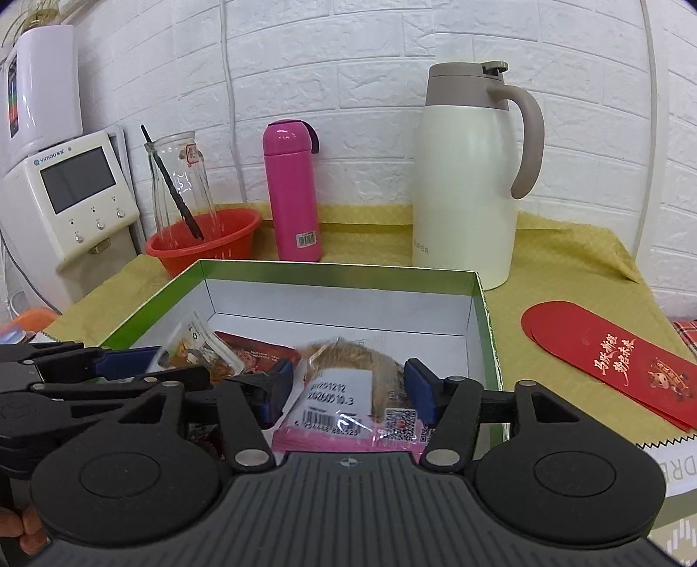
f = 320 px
### Tell me the distance from the viewpoint to pixel (561,346). Measure in mm.
260 millimetres

### Looking at this photo, what's the depth of pixel (577,246)? Measure in mm.
386 millimetres

### Depth to pixel (187,132), please. Measure in mm.
366 millimetres

### which one closer to camera, pixel (539,149) or pixel (83,390)?
pixel (83,390)

### how far pixel (539,149) from pixel (577,246)
Measure in mm.
220 millimetres

### Checking: how far is pixel (384,302) from my camera right now? Measure in mm.
293 millimetres

### Quick one: depth of pixel (363,28)? Measure in mm.
349 millimetres

### How far apart, point to point, are pixel (561,346) and pixel (83,390)? Measure in mm.
357 millimetres

